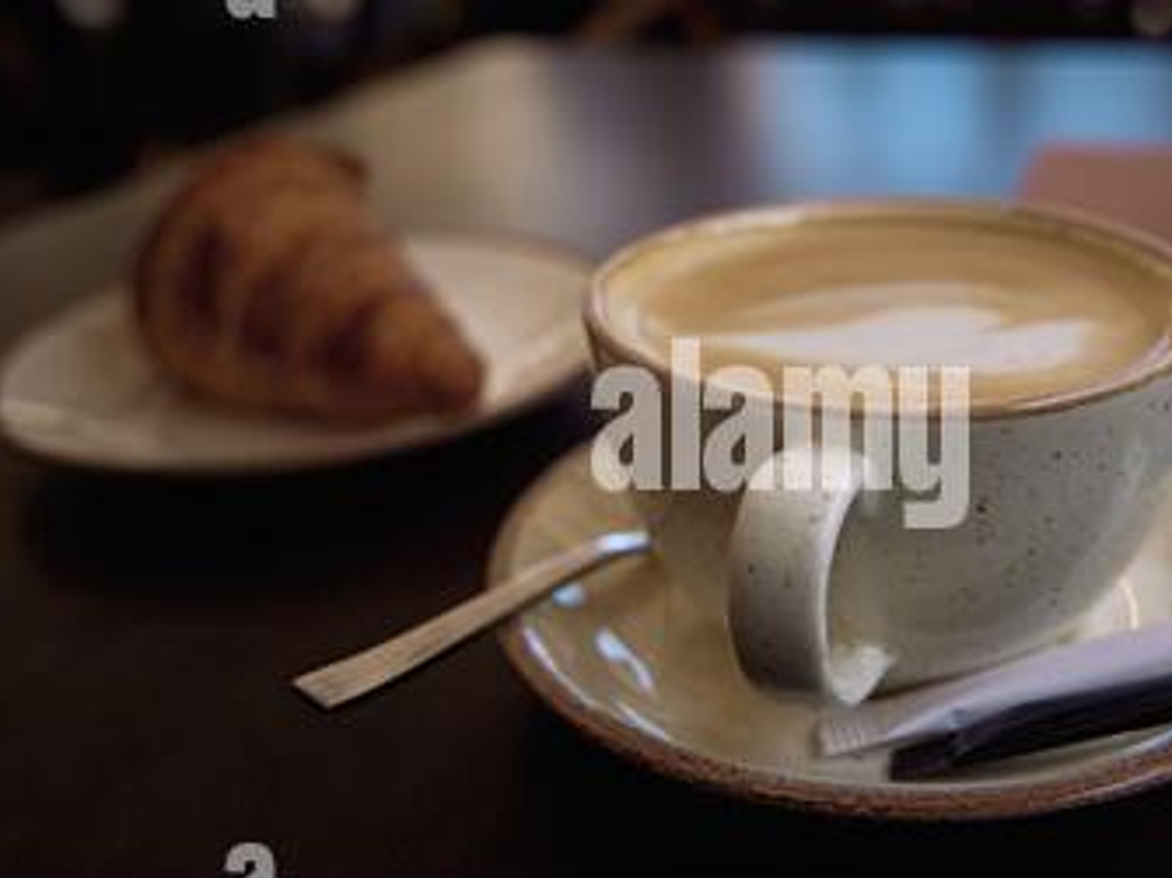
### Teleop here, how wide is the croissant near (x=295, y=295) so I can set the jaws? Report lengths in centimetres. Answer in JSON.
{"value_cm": 6.6}

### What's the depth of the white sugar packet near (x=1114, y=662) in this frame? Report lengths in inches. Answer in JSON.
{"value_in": 14.4}

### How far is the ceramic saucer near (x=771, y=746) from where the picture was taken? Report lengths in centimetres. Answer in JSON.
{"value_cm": 36.7}

